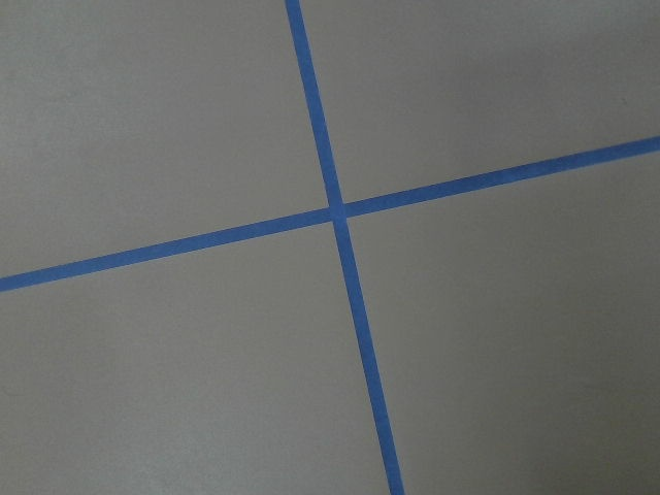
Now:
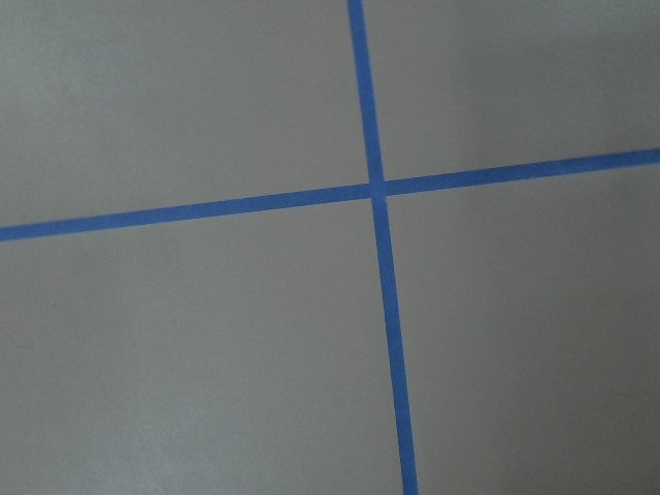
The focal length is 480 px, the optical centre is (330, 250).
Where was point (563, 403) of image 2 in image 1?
[536, 401]
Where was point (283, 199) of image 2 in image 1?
[249, 230]
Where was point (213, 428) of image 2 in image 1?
[203, 456]
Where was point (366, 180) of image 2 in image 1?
[326, 205]
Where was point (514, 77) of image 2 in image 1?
[456, 95]
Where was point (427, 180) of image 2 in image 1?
[384, 199]
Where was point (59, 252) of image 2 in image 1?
[41, 299]
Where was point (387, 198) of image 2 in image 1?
[347, 220]
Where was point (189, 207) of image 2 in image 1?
[160, 246]
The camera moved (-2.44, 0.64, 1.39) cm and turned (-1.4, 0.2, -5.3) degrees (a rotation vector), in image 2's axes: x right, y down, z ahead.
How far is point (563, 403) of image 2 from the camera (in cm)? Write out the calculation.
In image 1: (536, 401)
Lens distortion: small
With the camera's turn undone = (536, 401) rotated by (1.4, -0.2, 5.3) degrees = (518, 406)
Disparity in x = 518 - 563 = -45 px
Pixels from centre = 518 - 330 = 188 px
Depth = (focal length × move right - pixels from centre × move ahead) / disparity = (480 × (-2.44) - 188 × 1.39) / (-45) = (-1171.2 - 261.32) / (-45) = -1432.52 / (-45) = 31.8 cm
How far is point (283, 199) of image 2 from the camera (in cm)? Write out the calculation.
In image 1: (249, 230)
Lens distortion: small
With the camera's turn undone = (249, 230) rotated by (1.4, -0.2, 5.3) degrees = (250, 211)
Disparity in x = 250 - 283 = -33 px
Pixels from centre = 250 - 330 = -80 px
Depth = (focal length × move right - pixels from centre × move ahead) / disparity = (480 × (-2.44) - (-80) × 1.39) / (-33) = (-1171.2 - (-111.2)) / (-33) = -1060 / (-33) = 32.1 cm
